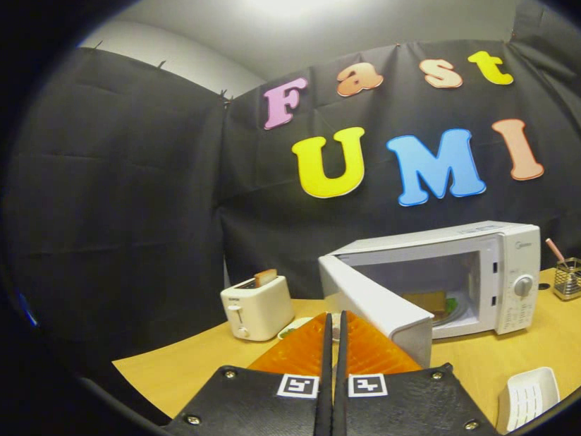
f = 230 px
Question: Relative to the camera, is the white microwave near (512,278) farther off than the surface at (469,233)? Return JSON.
Answer: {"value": false}

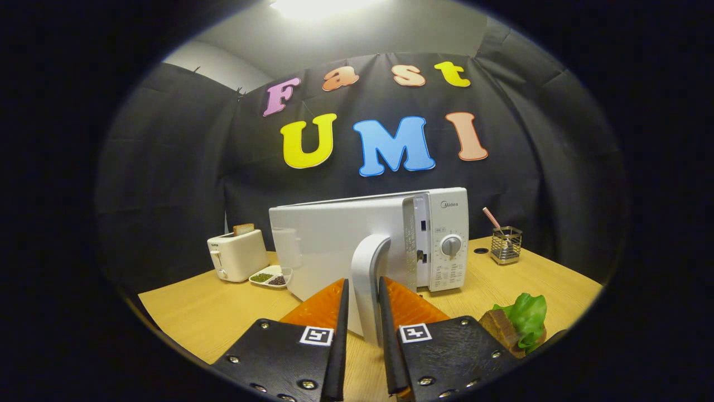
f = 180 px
Question: Relative to the camera, is the surface at (456,143) farther off than the surface at (437,280)? Return JSON.
Answer: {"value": true}

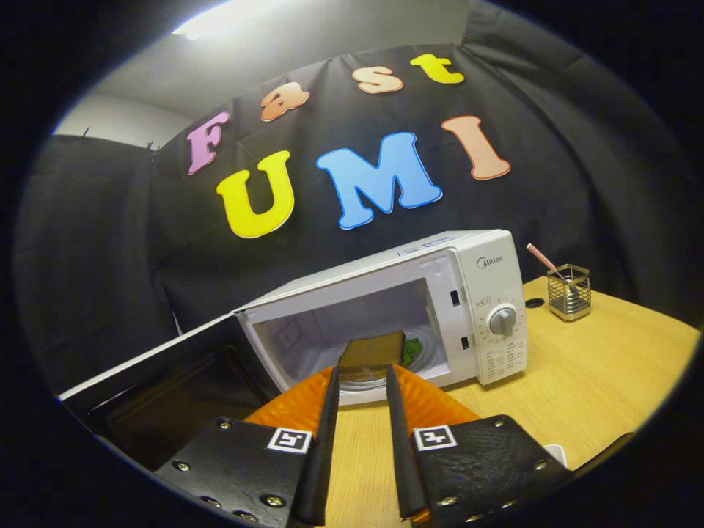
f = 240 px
Question: Relative to the camera, is the surface at (531,271) farther off than the microwave near (474,293)? Return JSON.
Answer: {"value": true}

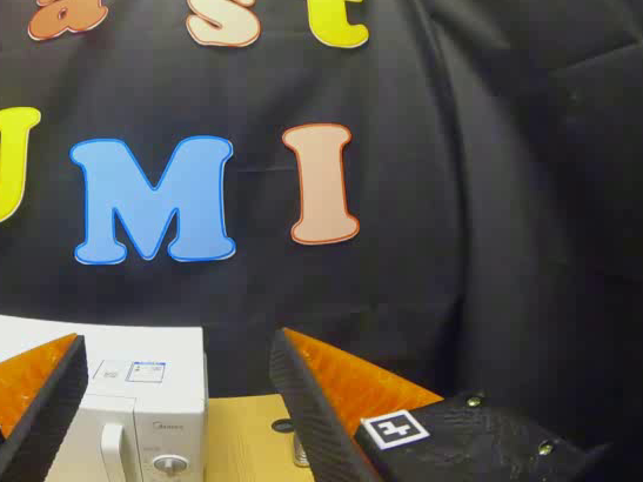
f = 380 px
Question: Relative to the camera, is the surface at (314,148) farther off than the microwave near (113,419)? Return JSON.
Answer: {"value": true}

